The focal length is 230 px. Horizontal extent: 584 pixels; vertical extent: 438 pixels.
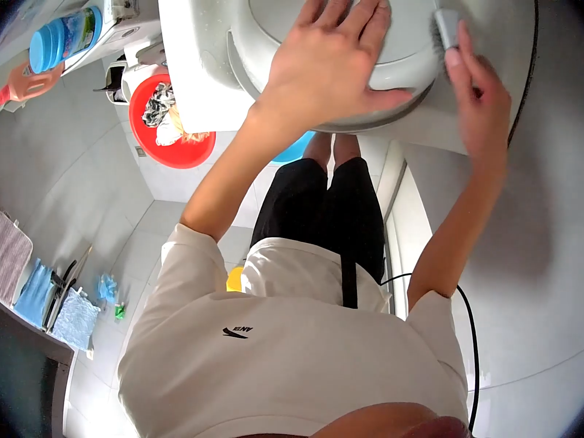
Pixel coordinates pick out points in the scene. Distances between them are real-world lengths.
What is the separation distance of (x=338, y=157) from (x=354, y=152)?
0.239 feet

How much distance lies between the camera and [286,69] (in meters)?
0.163

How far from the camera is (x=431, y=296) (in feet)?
0.923

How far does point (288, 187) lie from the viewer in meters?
0.642

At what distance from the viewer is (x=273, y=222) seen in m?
0.527

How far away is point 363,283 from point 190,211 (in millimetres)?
354

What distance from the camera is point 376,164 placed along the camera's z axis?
1160 mm

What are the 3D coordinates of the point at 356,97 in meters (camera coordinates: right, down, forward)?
(0.058, -0.109, 0.175)

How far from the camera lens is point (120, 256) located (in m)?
1.329

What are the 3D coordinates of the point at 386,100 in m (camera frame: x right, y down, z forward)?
(0.095, -0.118, 0.189)

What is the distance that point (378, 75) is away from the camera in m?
0.172

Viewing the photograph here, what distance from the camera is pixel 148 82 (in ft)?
1.620

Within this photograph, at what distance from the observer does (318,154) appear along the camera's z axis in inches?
30.21

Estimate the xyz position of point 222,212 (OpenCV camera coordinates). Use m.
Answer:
(-0.092, -0.008, 0.287)
